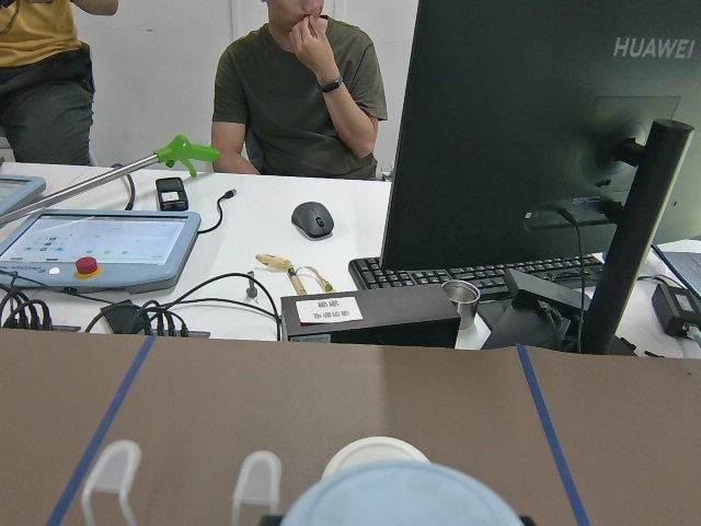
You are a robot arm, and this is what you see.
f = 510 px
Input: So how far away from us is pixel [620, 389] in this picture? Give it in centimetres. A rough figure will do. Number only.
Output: 52
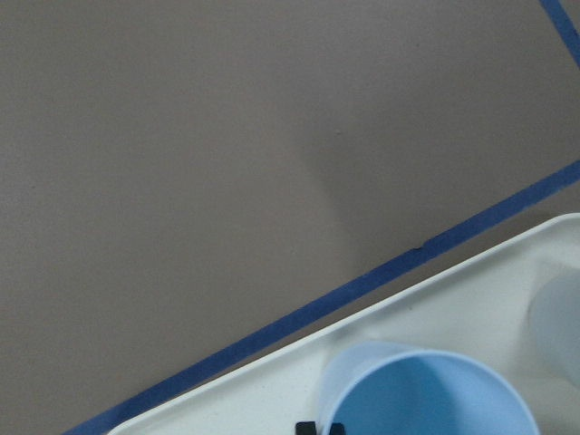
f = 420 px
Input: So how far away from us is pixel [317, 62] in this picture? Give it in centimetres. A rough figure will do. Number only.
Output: 24
